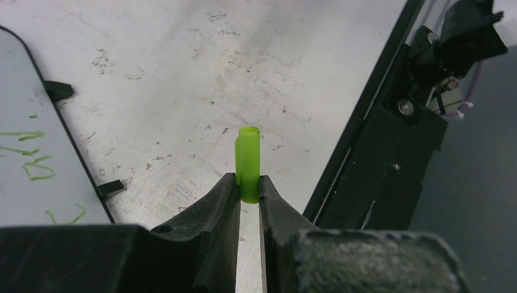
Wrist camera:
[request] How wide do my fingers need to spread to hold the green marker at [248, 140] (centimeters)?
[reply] 1.2 cm.
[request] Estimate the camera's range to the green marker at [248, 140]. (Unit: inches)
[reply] 5.2 in.
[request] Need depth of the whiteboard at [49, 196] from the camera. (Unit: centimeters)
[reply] 24.8 cm.
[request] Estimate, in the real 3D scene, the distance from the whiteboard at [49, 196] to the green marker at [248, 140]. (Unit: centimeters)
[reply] 23.1 cm.
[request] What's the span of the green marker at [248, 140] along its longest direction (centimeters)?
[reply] 4.1 cm.
